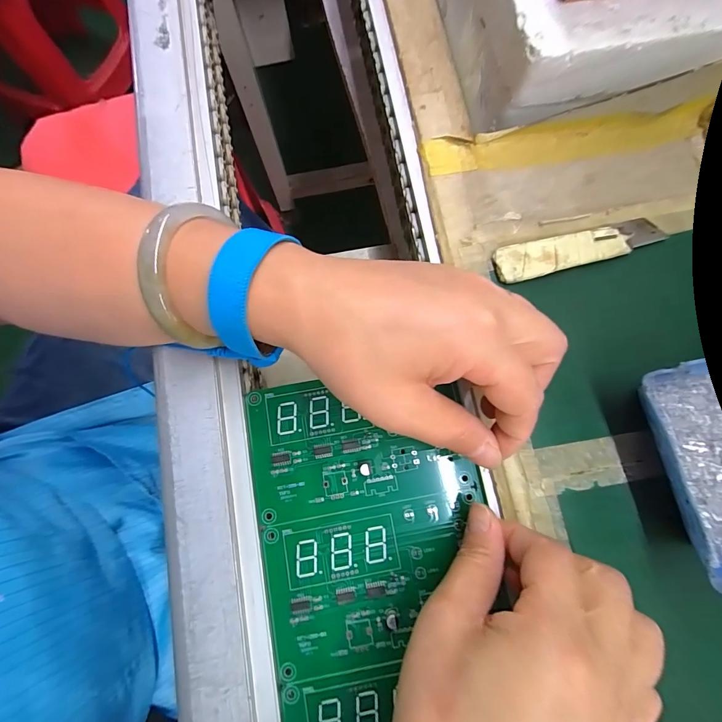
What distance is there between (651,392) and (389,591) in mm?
164

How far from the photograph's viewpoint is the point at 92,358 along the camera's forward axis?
0.372m

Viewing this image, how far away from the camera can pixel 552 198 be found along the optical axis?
0.789 feet

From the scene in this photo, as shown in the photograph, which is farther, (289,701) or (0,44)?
(0,44)

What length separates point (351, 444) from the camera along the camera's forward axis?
21.5 centimetres

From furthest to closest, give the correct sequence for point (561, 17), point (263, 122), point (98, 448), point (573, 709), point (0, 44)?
point (0, 44) > point (263, 122) > point (98, 448) > point (561, 17) > point (573, 709)

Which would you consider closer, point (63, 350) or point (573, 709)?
point (573, 709)

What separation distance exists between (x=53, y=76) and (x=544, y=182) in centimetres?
132.1

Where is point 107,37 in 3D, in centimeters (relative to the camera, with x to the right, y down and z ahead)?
(-82.0, -104.6, 122.5)

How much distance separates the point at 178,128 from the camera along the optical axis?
248 mm

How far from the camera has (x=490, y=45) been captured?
0.262 meters

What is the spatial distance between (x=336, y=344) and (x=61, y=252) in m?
0.133

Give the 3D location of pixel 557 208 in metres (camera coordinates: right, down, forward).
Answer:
(0.124, -0.096, 0.238)

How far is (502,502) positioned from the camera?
0.201 m

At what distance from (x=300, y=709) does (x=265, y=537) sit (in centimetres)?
8.3

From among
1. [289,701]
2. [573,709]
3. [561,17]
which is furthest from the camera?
[561,17]

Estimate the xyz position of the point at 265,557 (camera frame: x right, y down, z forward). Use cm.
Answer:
(-5.2, 10.6, 20.4)

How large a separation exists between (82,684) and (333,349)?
0.202 m

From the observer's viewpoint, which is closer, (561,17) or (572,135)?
(561,17)

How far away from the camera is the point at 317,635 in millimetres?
196

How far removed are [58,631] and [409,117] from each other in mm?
342

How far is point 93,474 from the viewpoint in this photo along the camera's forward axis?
0.301 m

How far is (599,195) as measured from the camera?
243mm
